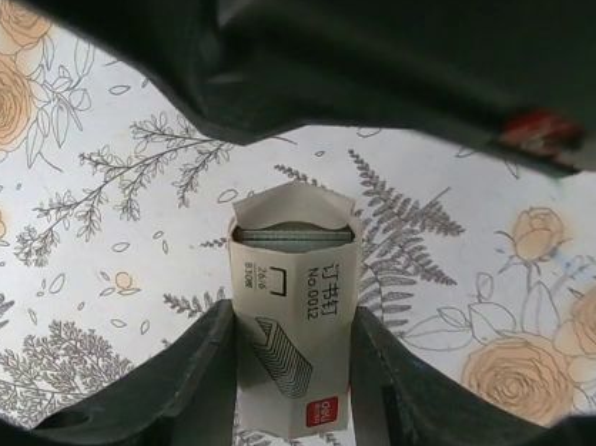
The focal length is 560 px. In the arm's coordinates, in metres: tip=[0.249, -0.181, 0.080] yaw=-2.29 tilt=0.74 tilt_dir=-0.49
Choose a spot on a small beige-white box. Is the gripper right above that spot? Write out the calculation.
Small beige-white box: at (293, 299)
Where the gripper would land: (294, 316)
Gap right in the image: about 0.005 m
Gap up in the image: about 0.011 m
Image right, in the arm's axes = (cos(yaw), sin(yaw)) = (cos(-2.29), sin(-2.29)) = (-0.659, -0.752)
Image up, in the arm's axes = (-sin(yaw), cos(yaw)) = (0.752, -0.659)
Move = gap right * image right + gap up * image up = 0.005 * (-0.659, -0.752) + 0.011 * (0.752, -0.659) = (0.005, -0.011) m
New position = tip + move = (0.249, -0.181) + (0.005, -0.011) = (0.254, -0.192) m
Length of the move = sqrt(0.005^2 + (-0.011)^2) = 0.012 m
Lined up (within 0.02 m)? 0.012 < 0.02, so yes
